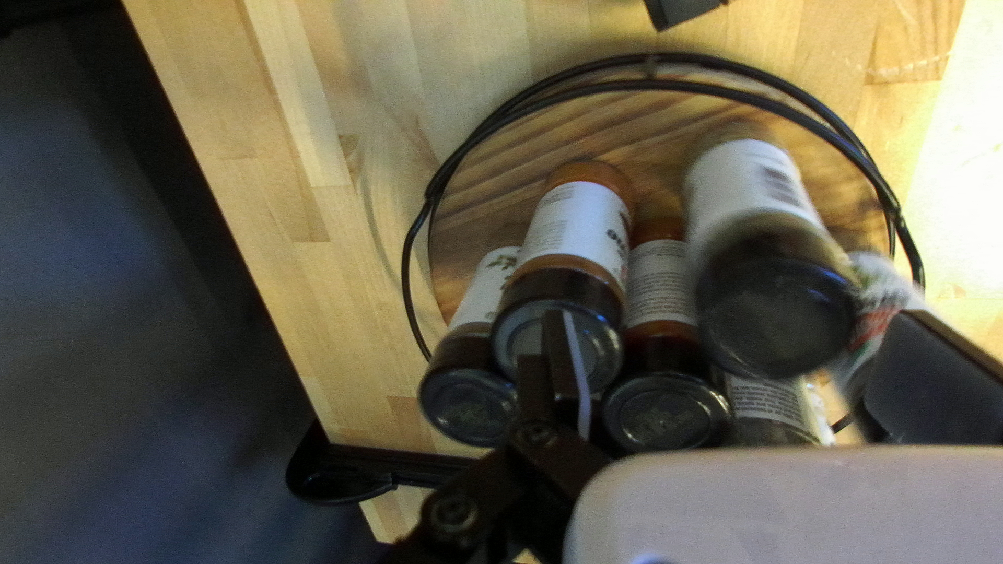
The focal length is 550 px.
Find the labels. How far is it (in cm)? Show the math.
Pixel: (574, 227)
Opposite edges: (533, 218), (627, 239)
Apparent size = √((627 − 533)² + (239 − 218)²) = 96 px
Actual size ≈ 3.9 cm
Distance = focal length × actual size ÷ apparent size = 550 × 3.9 ÷ 96 = 22.3 cm
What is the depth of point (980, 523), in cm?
6.9
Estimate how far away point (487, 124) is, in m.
0.25
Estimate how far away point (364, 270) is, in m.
0.36
